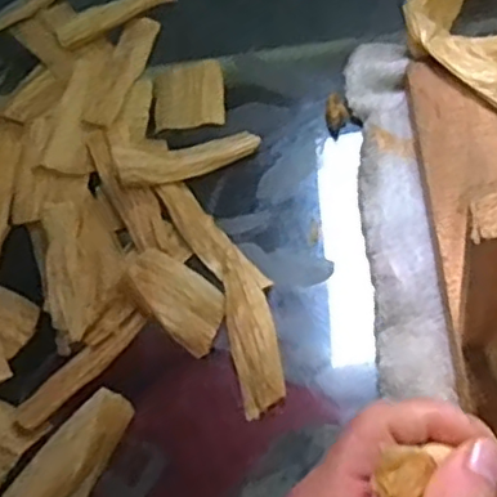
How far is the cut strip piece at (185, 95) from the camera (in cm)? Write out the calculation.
Endpoints: (189, 62), (189, 129)
Actual span ≈ 4.0 cm
Span in the image = 129 − 62 = 67 px
Focal length ≈ 770 px
Depth = focal length × actual span / span in the image = 770 × 4.0 / 67 = 46.0 cm
